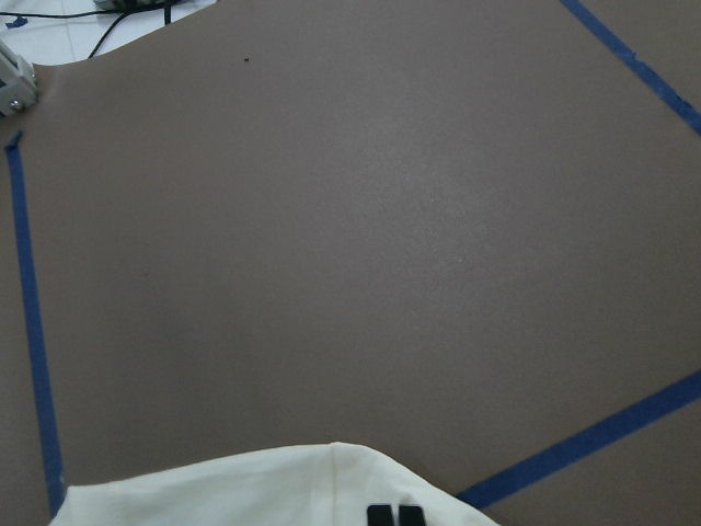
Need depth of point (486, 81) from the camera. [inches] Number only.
12.8

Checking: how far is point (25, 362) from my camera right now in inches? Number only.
11.6

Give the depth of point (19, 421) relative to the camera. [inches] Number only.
10.9

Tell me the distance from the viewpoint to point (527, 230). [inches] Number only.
10.8

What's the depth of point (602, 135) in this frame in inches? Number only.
11.5

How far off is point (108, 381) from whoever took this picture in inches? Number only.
11.0

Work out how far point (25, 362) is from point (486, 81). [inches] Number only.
12.9

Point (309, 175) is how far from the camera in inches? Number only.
12.5

